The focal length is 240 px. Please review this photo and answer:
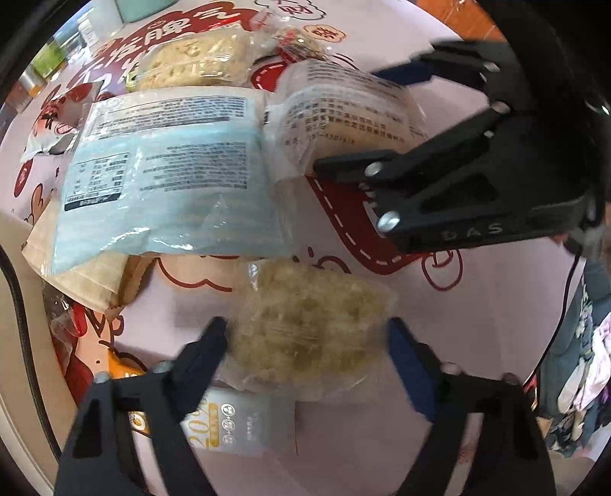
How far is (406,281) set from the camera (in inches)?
5.56

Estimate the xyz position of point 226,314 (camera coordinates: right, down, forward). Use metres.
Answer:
(-0.044, 0.032, 0.127)

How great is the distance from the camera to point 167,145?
9.9 cm

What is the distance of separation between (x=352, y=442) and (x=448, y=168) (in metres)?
0.166

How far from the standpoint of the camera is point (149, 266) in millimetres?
125

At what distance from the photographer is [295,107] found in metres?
0.106

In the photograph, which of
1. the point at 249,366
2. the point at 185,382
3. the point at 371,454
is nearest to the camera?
the point at 185,382

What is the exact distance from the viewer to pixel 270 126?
12.0cm

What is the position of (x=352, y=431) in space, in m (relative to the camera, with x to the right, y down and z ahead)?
(0.032, 0.114, 0.122)

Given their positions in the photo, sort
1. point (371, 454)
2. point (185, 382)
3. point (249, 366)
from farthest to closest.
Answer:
point (371, 454) > point (249, 366) > point (185, 382)

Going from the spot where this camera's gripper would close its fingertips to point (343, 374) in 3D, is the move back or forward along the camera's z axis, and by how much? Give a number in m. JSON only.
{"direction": "back", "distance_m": 0.028}

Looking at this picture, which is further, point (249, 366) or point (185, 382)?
point (249, 366)

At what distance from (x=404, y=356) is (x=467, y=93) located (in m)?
0.331

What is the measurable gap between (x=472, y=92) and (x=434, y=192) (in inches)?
12.28

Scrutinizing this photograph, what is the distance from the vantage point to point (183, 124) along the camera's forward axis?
104 millimetres

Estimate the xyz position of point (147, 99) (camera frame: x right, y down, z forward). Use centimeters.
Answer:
(-10.3, -10.5, 10.1)

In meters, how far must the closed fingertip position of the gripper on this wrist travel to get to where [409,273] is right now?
0.075

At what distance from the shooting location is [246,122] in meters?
0.115

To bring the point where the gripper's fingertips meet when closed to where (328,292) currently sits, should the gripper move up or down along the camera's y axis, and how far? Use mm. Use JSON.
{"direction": "up", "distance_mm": 19}

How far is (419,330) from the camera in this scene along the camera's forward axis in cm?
13.7

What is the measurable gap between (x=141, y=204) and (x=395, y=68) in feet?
0.551

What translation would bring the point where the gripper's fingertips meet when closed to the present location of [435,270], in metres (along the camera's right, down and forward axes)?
(0.091, -0.027, 0.015)

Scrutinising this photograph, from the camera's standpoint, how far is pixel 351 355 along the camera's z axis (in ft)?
0.340

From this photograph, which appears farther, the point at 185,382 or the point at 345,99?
the point at 345,99

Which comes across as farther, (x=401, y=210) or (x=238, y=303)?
(x=238, y=303)

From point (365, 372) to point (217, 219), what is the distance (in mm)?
103
